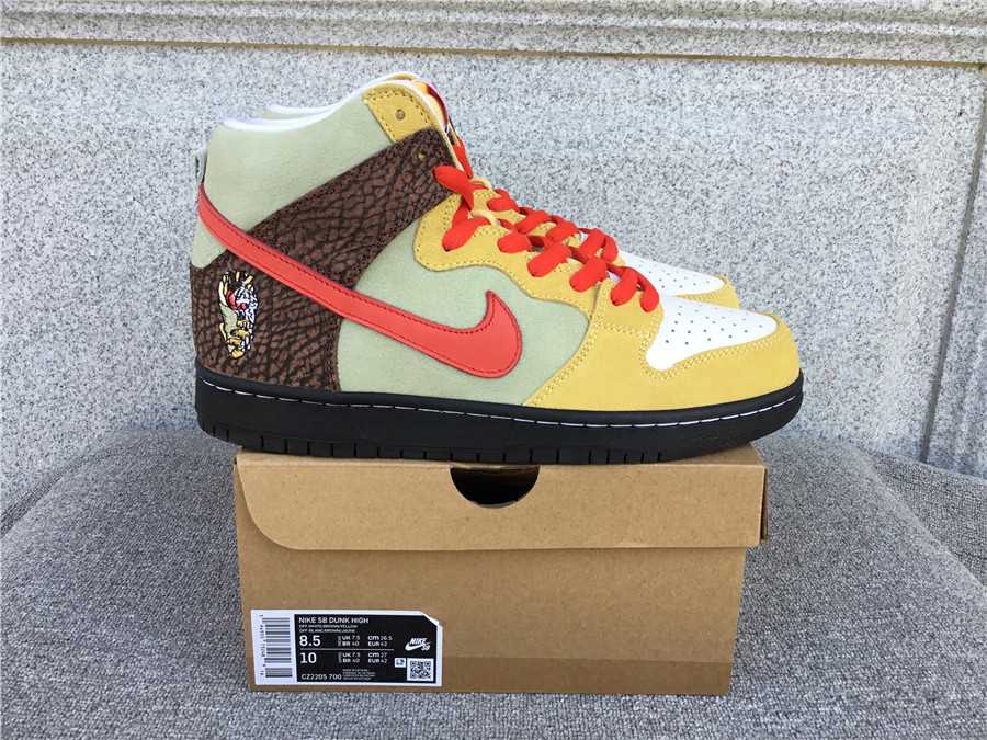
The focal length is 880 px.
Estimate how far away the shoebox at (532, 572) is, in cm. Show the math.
Edge pixels: (236, 542), (768, 538)
True span across the view ≈ 34.8 cm
Span in the image = √((768 - 236)² + (542 - 538)²) = 532 px
Depth = focal length × true span / span in the image = 880 × 34.8 / 532 = 57.6 cm
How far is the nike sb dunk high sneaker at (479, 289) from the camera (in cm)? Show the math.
Edge pixels: (192, 308), (792, 335)
True span across the view ≈ 28.7 cm
Span in the image = √((792 - 192)² + (335 - 308)²) = 601 px
Depth = focal length × true span / span in the image = 880 × 28.7 / 601 = 42.0 cm
